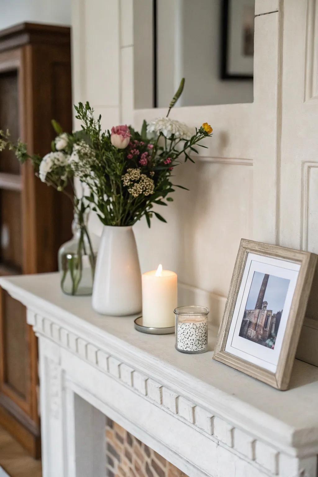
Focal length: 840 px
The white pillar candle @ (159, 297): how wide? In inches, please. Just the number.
2.9

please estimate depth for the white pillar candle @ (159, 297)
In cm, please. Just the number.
173.2

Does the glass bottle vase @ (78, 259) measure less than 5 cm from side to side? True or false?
False.

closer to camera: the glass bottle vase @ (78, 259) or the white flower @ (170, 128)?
white flower

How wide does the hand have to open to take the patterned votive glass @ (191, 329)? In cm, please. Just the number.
6.1

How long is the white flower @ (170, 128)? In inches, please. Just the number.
3.9

